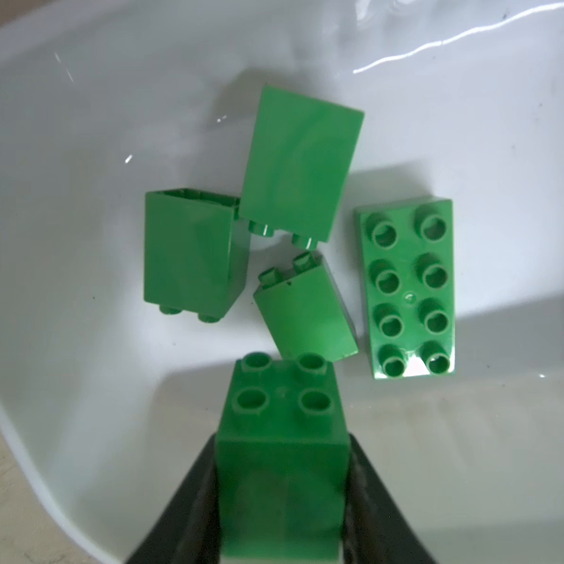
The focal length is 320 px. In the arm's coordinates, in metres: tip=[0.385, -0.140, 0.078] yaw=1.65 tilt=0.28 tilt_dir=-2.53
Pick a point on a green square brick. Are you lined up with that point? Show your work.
Green square brick: pixel (306, 130)
Spot straight below the gripper: (282, 455)
Error right in the picture ≈ 0.005 m
Error up in the picture ≈ 0.089 m
Picture right, in the arm's axes = (cos(yaw), sin(yaw)) = (cos(1.65), sin(1.65)) = (-0.079, 0.997)
Picture up, in the arm's axes = (-sin(yaw), cos(yaw)) = (-0.997, -0.079)
Move = error right × picture right + error up × picture up = 0.005 × (-0.079, 0.997) + 0.089 × (-0.997, -0.079) = (-0.089, -0.002) m
Goal = tip + move = (0.385, -0.140) + (-0.089, -0.002) = (0.296, -0.142) m
Distance to move = √((-0.089)² + (-0.002)²) = 0.089 m
Lined up (within 0.02 m)? 0.089 ≥ 0.02, so no
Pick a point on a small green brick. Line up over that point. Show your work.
Small green brick: pixel (297, 296)
Spot straight below the gripper: (282, 455)
Error right in the picture ≈ 0.001 m
Error up in the picture ≈ 0.032 m
Picture right, in the arm's axes = (cos(yaw), sin(yaw)) = (cos(1.65), sin(1.65)) = (-0.079, 0.997)
Picture up, in the arm's axes = (-sin(yaw), cos(yaw)) = (-0.997, -0.079)
Move = error right × picture right + error up × picture up = 0.001 × (-0.079, 0.997) + 0.032 × (-0.997, -0.079) = (-0.032, -0.002) m
Goal = tip + move = (0.385, -0.140) + (-0.032, -0.002) = (0.353, -0.142) m
Distance to move = √((-0.032)² + (-0.002)²) = 0.032 m
Lined up to begin with (within 0.02 m)? 0.032 ≥ 0.02, so no
